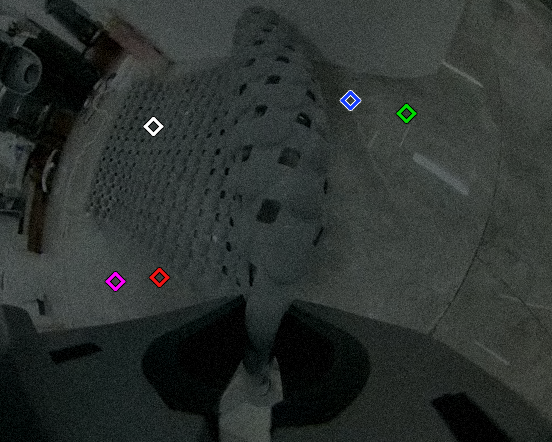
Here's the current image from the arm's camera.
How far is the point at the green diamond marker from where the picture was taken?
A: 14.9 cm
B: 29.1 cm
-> A
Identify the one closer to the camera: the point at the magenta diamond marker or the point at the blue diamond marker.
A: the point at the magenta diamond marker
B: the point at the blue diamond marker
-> B
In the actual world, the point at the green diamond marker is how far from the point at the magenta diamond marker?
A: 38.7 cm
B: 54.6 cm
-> B
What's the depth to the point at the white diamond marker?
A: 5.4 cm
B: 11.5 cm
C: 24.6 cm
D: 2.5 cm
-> C
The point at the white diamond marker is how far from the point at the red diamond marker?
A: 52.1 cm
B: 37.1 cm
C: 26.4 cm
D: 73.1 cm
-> C
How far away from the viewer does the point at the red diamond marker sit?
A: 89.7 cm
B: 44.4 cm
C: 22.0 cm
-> C
